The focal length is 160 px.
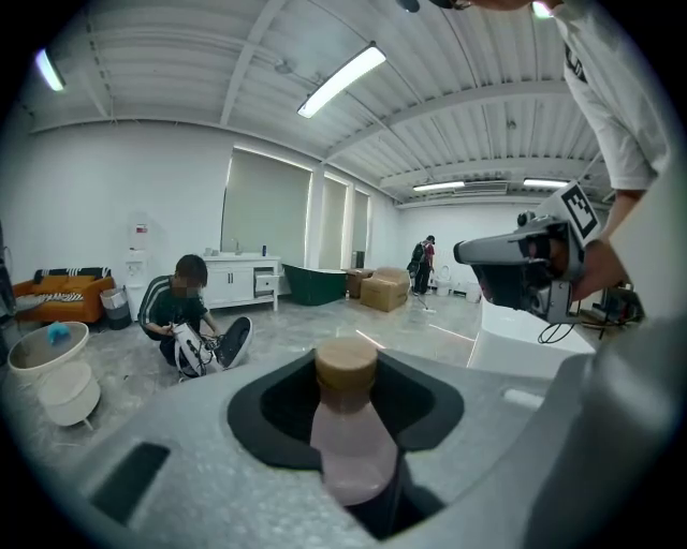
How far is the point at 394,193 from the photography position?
438.9 centimetres

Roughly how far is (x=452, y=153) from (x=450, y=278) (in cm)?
306.0

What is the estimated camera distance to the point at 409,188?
4.025 m

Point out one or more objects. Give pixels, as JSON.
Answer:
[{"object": "bottle", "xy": [349, 434]}]

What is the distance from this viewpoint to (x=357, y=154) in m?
2.893

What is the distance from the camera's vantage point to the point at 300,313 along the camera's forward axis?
2271mm

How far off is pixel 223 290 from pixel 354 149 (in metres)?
3.274

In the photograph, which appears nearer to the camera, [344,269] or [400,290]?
[400,290]

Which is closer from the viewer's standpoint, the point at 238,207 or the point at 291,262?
the point at 238,207

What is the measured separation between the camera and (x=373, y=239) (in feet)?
14.587

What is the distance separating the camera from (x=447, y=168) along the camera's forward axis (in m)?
2.719

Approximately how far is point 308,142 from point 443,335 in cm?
379.0

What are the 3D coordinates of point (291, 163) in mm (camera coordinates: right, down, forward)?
(-1006, -2074, 2708)

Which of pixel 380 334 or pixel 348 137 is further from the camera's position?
pixel 348 137

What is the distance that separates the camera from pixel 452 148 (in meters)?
2.162

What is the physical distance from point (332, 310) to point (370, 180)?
3252 mm

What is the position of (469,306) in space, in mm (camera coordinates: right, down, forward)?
(2775, 778, 3016)

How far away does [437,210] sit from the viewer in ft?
13.834
